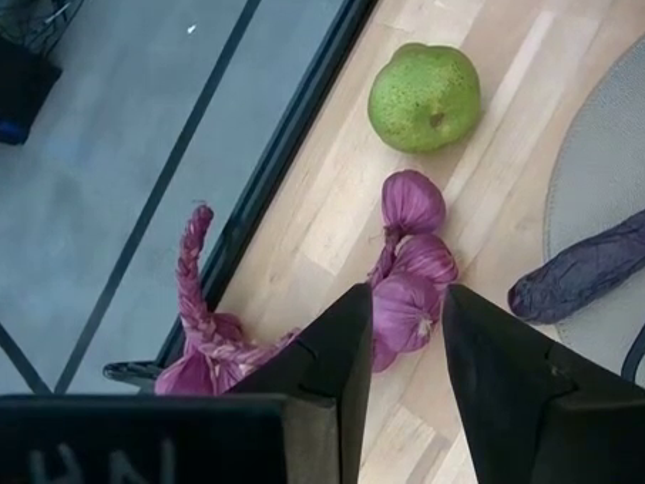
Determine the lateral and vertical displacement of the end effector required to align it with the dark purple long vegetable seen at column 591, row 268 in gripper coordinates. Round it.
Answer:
right: 12 cm / down: 6 cm
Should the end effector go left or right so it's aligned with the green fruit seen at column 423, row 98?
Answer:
right
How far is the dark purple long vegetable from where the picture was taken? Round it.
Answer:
27 cm
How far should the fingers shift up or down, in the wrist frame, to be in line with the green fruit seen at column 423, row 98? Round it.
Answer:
up: 3 cm
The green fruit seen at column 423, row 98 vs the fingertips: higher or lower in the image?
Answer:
higher
